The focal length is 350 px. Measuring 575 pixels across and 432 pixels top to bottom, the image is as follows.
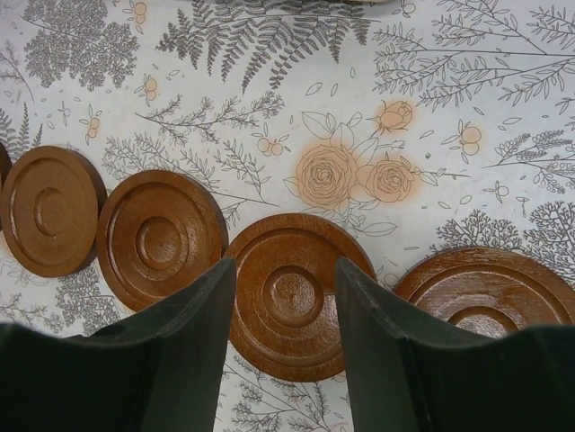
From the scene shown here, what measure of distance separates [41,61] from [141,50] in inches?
4.10

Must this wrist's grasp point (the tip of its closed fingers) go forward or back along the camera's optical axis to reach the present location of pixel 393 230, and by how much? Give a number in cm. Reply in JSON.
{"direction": "forward", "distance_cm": 7.0}

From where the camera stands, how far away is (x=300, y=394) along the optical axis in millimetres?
241

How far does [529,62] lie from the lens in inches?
7.63

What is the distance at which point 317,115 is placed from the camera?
0.757 feet

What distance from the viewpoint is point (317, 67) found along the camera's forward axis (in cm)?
23.0

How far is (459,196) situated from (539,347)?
19.2 centimetres

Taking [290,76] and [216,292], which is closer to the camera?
[216,292]

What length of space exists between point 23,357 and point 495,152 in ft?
0.742

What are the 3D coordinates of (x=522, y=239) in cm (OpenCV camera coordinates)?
(13.3, 1.1, 19.8)

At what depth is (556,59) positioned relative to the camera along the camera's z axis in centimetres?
19.0

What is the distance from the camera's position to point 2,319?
327 mm

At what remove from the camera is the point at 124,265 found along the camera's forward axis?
0.888 ft

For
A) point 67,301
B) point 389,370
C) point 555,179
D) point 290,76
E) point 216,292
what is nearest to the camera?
point 389,370

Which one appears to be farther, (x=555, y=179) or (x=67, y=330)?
(x=67, y=330)

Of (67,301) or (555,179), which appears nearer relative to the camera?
(555,179)

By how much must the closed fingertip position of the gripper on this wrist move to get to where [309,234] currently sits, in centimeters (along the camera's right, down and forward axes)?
(1.5, -1.0, 7.5)

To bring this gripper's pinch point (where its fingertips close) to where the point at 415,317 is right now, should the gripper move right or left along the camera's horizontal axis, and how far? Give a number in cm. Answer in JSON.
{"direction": "right", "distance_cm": 3.2}

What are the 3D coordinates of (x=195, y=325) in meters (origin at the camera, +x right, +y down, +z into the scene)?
(-0.022, 0.026, 0.085)

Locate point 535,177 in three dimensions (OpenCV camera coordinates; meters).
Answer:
(0.138, -0.023, 0.195)

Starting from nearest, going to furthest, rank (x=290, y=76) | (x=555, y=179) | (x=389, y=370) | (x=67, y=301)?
(x=389, y=370) → (x=555, y=179) → (x=290, y=76) → (x=67, y=301)

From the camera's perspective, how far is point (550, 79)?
191 millimetres

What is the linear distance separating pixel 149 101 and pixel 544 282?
28.5 cm

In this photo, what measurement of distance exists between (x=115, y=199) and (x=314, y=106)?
16.4 cm

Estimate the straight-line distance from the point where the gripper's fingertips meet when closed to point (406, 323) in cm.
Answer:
7.5

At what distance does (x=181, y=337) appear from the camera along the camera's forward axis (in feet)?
0.245

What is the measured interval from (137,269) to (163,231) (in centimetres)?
3.7
